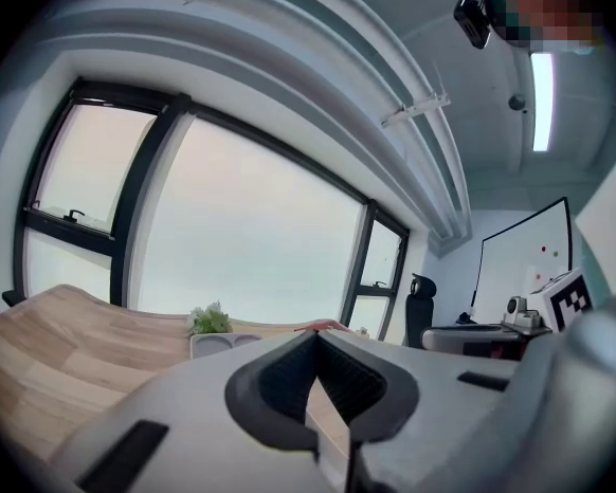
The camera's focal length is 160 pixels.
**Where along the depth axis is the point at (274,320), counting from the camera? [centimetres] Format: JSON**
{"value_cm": 104.7}

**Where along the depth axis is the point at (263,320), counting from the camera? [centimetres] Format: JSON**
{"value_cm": 100.1}

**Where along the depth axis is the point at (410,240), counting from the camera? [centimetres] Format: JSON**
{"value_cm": 189.6}

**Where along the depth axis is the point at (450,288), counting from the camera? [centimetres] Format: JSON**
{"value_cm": 200.6}

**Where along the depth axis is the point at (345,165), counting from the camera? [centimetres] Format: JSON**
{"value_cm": 103.1}

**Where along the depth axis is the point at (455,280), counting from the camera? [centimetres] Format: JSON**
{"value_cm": 197.4}

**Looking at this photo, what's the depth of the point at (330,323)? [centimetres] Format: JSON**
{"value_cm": 61.6}

